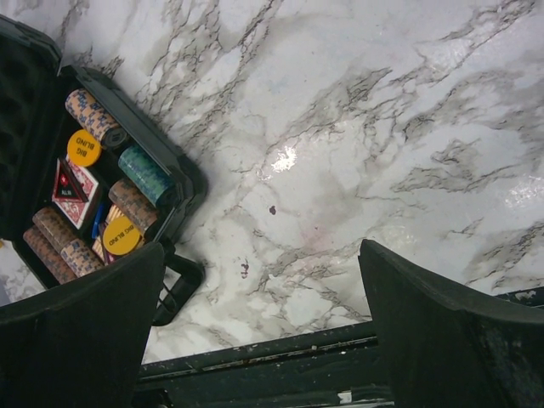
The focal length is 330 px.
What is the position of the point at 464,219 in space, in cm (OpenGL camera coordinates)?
(15.7, -1.1, -27.3)

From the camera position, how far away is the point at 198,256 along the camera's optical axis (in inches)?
16.25

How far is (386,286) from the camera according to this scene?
11.3 centimetres

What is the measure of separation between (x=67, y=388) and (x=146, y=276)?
0.05 meters

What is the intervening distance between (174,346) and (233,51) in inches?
15.58

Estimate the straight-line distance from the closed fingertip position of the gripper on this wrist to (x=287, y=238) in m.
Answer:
0.20

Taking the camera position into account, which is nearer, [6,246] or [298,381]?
[298,381]

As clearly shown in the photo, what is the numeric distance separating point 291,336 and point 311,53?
29.7cm

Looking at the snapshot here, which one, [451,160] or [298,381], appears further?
[298,381]

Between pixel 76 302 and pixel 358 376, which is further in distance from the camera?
pixel 358 376

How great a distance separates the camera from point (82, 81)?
14.24 inches

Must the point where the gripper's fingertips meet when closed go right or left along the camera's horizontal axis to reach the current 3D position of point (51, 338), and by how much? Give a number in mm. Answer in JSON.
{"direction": "left", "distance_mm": 44}

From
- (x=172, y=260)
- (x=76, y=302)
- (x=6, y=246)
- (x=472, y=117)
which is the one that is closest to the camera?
(x=76, y=302)

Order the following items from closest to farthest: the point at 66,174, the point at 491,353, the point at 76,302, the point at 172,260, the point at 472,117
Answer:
the point at 491,353 → the point at 76,302 → the point at 472,117 → the point at 172,260 → the point at 66,174

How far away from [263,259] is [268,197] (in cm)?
7.2

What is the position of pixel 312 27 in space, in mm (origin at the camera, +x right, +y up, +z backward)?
(33, 158, -292)

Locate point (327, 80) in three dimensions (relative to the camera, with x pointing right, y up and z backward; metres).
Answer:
(0.047, 0.113, -0.296)

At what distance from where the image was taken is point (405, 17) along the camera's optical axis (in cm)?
25.9

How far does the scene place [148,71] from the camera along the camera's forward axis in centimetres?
38.3

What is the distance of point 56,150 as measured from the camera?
0.43 m

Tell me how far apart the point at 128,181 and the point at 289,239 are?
20.0 cm

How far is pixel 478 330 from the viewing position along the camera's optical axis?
6.2 cm

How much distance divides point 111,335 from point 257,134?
266 millimetres

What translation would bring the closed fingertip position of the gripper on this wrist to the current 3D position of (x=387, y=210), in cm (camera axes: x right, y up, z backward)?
(10.7, 1.6, -15.0)

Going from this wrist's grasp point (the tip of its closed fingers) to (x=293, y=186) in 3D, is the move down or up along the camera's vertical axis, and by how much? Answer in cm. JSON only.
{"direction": "up", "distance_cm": 3.9}

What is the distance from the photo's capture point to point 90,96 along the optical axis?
1.258 feet

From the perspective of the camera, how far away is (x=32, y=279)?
0.61 m
